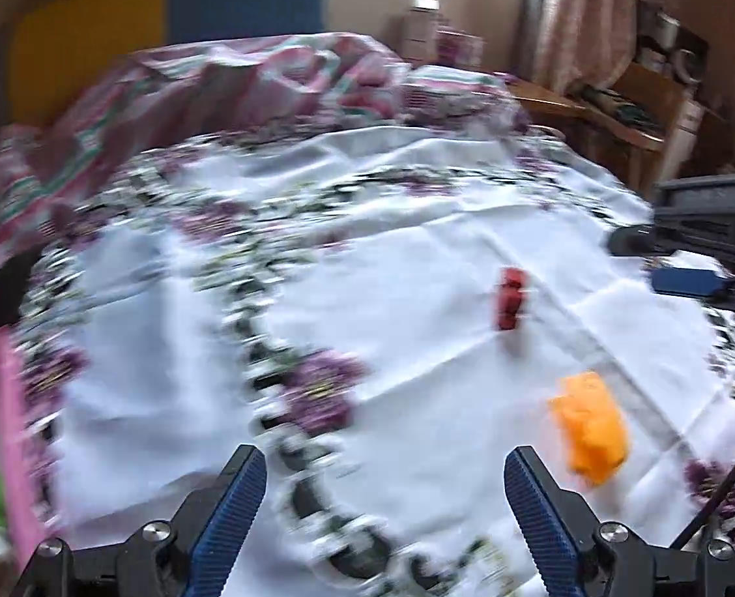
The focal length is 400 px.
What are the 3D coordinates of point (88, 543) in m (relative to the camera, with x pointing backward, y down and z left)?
(-0.132, 0.113, 0.139)

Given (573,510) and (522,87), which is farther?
(522,87)

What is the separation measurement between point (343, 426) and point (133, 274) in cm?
21.7

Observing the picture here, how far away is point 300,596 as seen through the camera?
13.5cm

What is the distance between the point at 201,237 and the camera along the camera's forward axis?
32.9cm

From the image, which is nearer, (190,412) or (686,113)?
(190,412)

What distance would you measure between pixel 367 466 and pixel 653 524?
17.0 centimetres

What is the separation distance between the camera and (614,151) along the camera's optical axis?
1.468 metres

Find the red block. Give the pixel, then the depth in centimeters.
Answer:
[511, 299], 26.0 centimeters

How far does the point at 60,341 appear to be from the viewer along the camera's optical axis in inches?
9.02

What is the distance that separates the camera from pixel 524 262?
0.337m

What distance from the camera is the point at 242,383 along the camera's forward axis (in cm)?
22.2

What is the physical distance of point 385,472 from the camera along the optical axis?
0.188 meters

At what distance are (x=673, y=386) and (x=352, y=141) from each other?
1.416ft

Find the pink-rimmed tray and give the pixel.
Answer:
[14, 408]

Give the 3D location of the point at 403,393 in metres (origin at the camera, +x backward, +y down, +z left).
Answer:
(-0.227, 0.055, -0.021)

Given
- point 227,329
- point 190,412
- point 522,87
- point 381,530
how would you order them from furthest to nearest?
point 522,87 > point 227,329 > point 190,412 > point 381,530

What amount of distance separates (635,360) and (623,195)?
0.354 meters

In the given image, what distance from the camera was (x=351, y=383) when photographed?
230 millimetres
